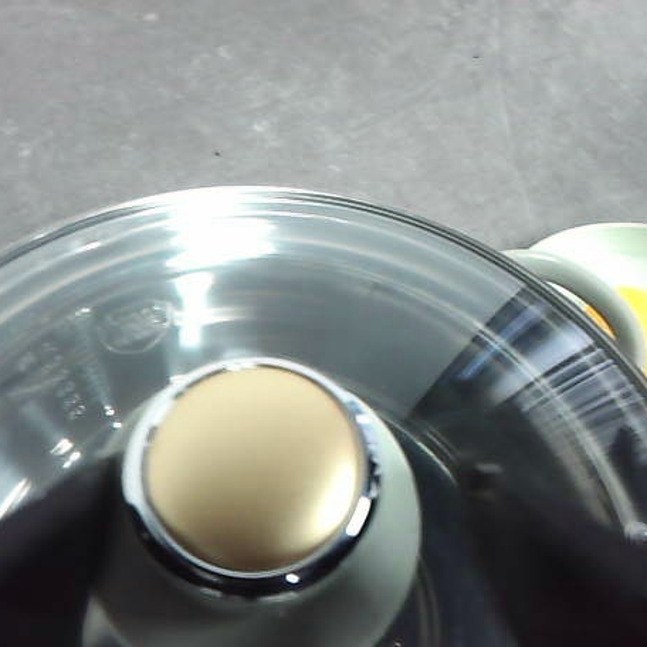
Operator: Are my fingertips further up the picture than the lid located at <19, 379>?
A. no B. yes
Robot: A.
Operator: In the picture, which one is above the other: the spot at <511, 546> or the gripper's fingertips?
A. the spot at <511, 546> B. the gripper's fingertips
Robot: B.
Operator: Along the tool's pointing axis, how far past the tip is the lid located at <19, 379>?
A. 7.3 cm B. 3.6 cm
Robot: A.
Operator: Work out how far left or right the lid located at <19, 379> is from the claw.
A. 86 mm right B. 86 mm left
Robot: B.
